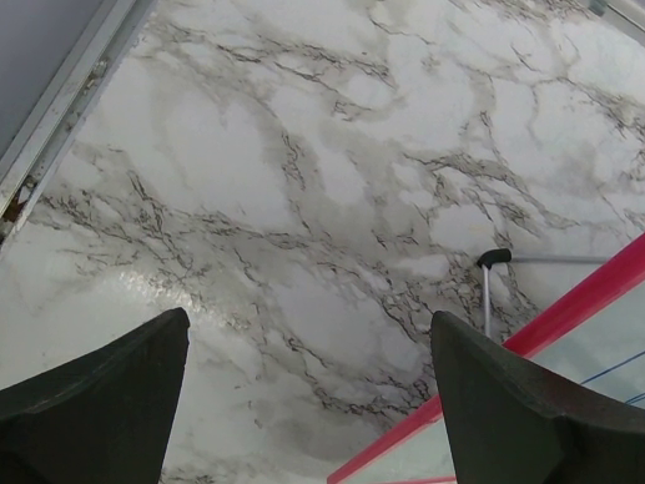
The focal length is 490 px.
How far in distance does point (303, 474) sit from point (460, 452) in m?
0.21

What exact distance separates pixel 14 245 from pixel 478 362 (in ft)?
0.92

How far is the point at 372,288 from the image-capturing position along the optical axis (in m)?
0.34

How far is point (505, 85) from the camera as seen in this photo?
1.308 feet

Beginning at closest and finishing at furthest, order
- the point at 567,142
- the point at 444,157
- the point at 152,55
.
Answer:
the point at 152,55, the point at 444,157, the point at 567,142

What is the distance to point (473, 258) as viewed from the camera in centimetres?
36.1

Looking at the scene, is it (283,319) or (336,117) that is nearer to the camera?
(283,319)

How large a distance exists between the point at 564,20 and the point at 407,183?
0.744 ft

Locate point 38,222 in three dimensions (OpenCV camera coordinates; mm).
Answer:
(-167, -11, 289)

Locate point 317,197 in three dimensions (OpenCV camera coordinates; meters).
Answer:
(-0.003, -0.030, 0.338)

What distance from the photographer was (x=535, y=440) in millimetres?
73

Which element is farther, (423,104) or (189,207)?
(423,104)

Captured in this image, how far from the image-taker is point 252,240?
32.0 cm

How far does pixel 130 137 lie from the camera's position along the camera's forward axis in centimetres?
31.3

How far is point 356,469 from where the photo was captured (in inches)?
9.79

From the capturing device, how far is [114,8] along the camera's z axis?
1.129 ft

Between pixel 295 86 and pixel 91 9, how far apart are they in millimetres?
150

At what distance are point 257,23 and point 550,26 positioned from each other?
25.7 centimetres

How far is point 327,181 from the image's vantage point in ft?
1.12

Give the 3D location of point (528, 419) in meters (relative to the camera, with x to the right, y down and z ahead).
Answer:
(0.033, 0.028, 0.076)

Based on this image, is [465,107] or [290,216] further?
[465,107]

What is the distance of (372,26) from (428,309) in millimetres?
217

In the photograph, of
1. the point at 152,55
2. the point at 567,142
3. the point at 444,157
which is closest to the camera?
the point at 152,55
